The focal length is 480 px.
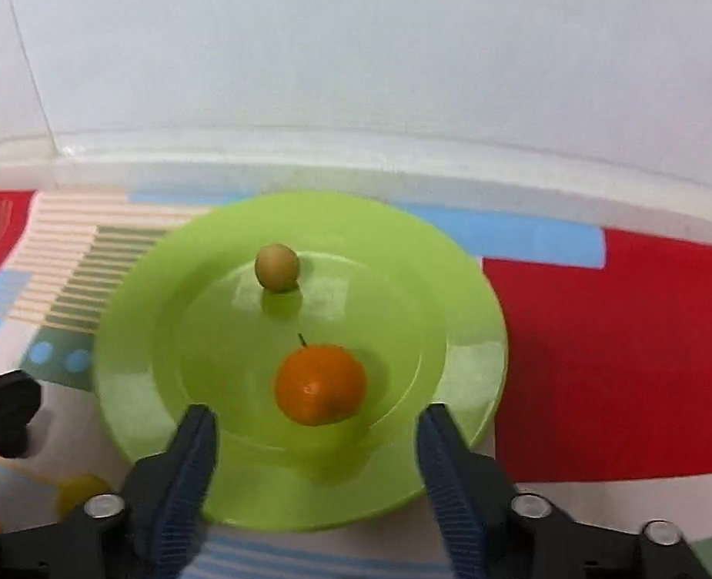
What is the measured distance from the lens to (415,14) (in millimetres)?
238

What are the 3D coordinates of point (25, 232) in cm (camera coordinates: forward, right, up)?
(31.7, -26.9, 4.7)

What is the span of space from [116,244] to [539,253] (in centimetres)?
29.4

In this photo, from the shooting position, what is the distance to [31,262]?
0.296 m

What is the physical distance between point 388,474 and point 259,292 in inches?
5.29

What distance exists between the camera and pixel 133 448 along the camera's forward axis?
0.190m

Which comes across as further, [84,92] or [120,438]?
[84,92]

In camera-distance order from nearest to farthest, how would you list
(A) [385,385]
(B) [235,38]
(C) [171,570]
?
(C) [171,570]
(A) [385,385]
(B) [235,38]

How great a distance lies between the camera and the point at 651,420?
0.222m

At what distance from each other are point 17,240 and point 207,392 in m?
0.236

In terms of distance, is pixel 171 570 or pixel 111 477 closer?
pixel 171 570

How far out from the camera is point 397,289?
0.902ft

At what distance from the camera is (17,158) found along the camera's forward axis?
0.325m

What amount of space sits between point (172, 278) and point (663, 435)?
0.988 ft

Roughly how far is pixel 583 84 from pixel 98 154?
13.88 inches

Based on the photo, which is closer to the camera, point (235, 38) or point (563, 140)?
point (235, 38)

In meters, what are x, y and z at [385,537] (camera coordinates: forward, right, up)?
(0.185, 0.014, -0.107)

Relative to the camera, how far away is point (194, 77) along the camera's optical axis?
27.9 centimetres

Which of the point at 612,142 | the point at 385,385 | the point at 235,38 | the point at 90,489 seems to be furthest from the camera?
the point at 612,142

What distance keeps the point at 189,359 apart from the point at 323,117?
175 millimetres

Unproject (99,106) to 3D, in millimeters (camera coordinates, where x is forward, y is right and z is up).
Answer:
(297, -189, 137)

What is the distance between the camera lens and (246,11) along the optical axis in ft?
0.802

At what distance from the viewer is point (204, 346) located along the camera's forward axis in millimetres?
247
